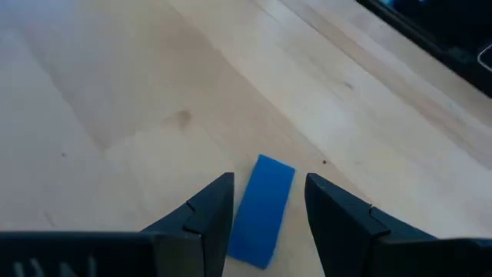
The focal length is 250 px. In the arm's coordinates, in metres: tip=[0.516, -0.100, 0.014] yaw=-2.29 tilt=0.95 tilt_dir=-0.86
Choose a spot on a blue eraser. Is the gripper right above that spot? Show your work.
Blue eraser: at (261, 209)
Spot straight below the gripper: (265, 194)
Error right in the picture ≈ -0.001 m
Error up in the picture ≈ -0.008 m
Picture right, in the arm's axes = (cos(yaw), sin(yaw)) = (cos(-2.29), sin(-2.29)) = (-0.659, -0.752)
Picture up, in the arm's axes = (-sin(yaw), cos(yaw)) = (0.752, -0.659)
Move = error right · picture right + error up · picture up = -0.001 · (-0.659, -0.752) + (-0.008) · (0.752, -0.659) = (-0.005, 0.006) m
New position = tip + move = (0.516, -0.100) + (-0.005, 0.006) = (0.511, -0.094) m
Distance to move = √((-0.005)² + 0.006²) = 0.008 m
Lined up (within 0.02 m)? 0.008 < 0.02, so yes
